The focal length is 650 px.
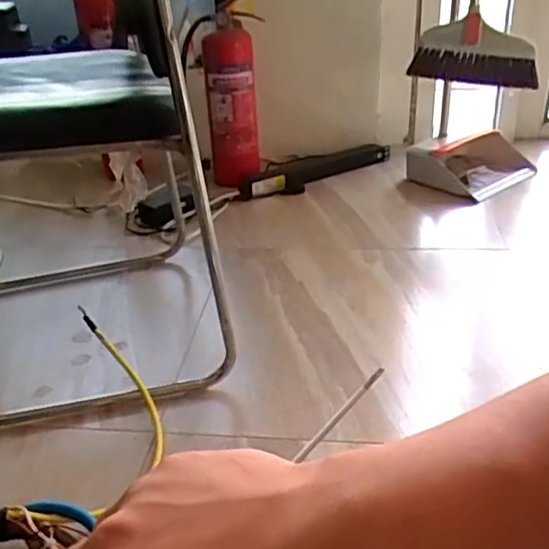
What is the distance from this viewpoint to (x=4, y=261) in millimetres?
1503

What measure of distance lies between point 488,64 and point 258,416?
4.112 ft

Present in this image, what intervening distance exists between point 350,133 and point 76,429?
49.26 inches

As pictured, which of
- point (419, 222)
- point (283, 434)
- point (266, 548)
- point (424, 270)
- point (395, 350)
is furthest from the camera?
point (419, 222)

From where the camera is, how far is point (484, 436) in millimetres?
219

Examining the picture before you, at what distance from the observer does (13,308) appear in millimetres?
1216

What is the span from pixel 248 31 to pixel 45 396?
1011 mm

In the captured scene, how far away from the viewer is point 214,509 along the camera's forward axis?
21.3cm

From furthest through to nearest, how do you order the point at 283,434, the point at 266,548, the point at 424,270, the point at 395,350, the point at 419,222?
the point at 419,222
the point at 424,270
the point at 395,350
the point at 283,434
the point at 266,548

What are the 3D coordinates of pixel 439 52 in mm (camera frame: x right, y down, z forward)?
(406, -546, 1629)

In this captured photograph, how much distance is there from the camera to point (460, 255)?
1.398 m

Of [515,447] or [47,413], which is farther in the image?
[47,413]

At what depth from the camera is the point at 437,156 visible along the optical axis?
66.04 inches

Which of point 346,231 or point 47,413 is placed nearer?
point 47,413

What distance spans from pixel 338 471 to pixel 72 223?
5.161ft

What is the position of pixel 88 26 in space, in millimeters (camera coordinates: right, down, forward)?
(-457, -608, 1599)

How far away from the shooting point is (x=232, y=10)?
1.564 metres

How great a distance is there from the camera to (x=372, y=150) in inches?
73.26

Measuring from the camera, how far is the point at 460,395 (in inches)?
38.38

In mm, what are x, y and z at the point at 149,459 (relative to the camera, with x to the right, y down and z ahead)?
(-176, 261, 904)

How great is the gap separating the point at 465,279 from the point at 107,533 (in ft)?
4.078

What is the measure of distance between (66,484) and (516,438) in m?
0.777

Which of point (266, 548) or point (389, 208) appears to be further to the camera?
point (389, 208)
